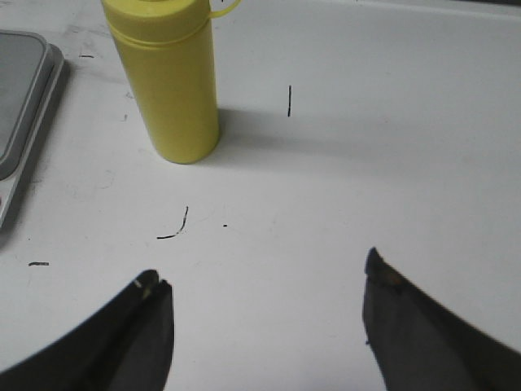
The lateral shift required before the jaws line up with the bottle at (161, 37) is 0.059 meters to the left.
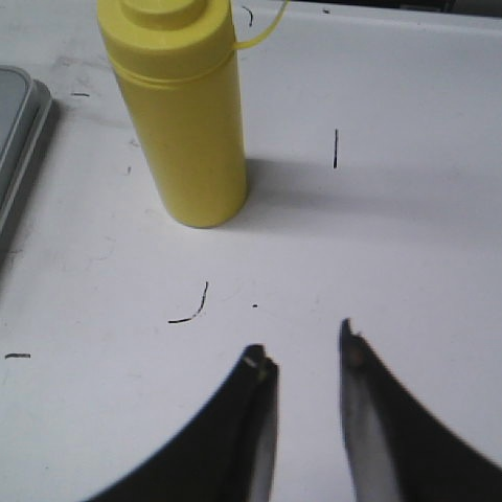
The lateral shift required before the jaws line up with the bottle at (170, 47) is 0.059 meters to the left.
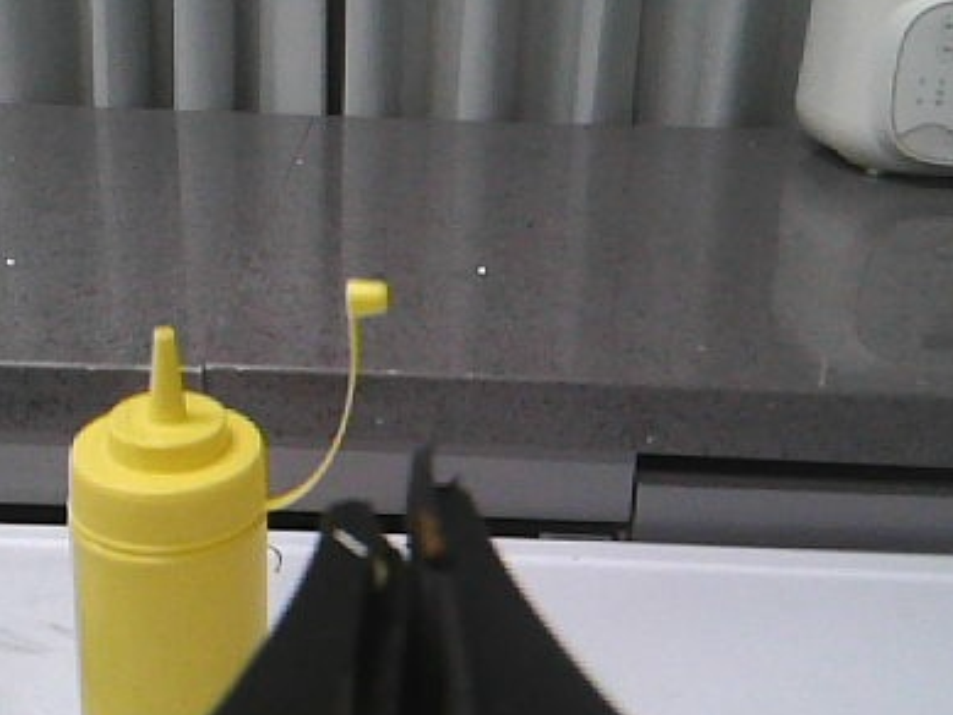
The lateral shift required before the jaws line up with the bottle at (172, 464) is 0.068 meters to the left.
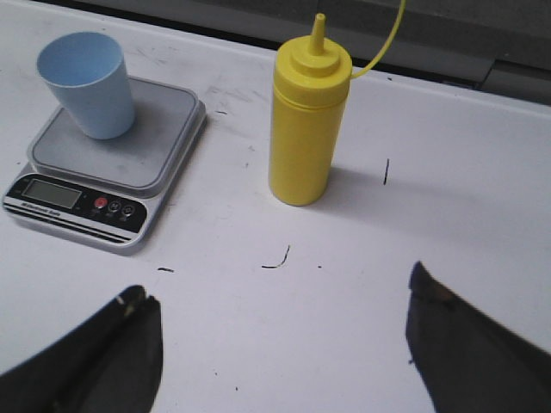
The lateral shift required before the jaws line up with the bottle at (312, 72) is 0.025 meters to the right.
